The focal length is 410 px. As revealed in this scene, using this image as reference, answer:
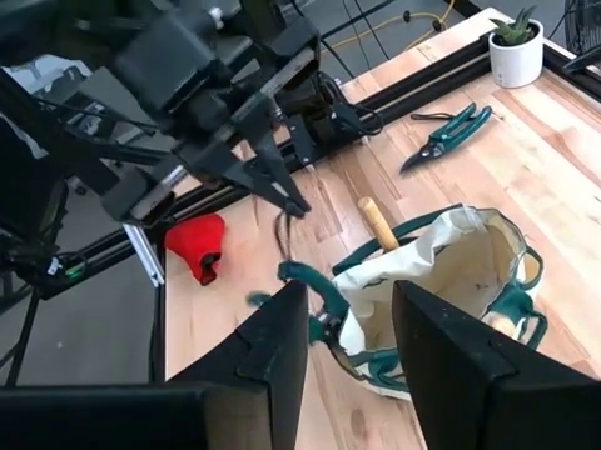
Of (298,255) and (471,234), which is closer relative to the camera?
(471,234)

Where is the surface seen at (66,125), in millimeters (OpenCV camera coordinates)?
(-347, -148, 615)

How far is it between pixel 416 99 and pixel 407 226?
365mm

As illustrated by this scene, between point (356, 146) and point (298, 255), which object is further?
point (356, 146)

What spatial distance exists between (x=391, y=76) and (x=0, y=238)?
787 millimetres

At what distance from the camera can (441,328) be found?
0.075 m

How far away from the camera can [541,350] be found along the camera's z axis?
0.402m

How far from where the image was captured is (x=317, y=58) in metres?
0.302

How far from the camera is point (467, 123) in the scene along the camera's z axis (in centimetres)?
61.6

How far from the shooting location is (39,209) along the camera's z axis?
2902 millimetres

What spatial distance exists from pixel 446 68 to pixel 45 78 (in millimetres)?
2884

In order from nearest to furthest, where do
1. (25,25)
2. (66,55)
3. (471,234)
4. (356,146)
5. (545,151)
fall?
(25,25)
(66,55)
(471,234)
(545,151)
(356,146)

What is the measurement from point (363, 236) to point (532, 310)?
30.7cm

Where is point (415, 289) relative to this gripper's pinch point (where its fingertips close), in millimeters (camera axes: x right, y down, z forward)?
(12, -3, -12)

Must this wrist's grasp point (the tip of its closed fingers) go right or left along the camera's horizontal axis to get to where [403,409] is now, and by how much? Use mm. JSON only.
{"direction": "right", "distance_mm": 95}

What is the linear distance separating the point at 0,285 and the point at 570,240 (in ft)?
10.436

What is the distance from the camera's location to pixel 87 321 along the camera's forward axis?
207.1 centimetres

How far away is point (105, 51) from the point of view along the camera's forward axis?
253 millimetres

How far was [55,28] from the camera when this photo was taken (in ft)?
0.757

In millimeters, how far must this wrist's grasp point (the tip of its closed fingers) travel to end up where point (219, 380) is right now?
57

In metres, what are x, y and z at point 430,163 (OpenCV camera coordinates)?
(0.201, -0.096, 0.617)

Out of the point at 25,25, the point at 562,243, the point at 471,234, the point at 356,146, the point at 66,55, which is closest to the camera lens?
the point at 25,25

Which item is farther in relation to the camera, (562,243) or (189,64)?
(562,243)

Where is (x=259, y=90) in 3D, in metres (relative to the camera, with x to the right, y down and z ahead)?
(-0.027, -0.092, 0.277)

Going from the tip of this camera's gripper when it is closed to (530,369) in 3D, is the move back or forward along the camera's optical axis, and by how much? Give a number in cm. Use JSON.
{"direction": "back", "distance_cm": 4.9}

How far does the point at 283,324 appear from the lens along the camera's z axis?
0.078m

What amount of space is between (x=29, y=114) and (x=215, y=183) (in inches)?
17.38
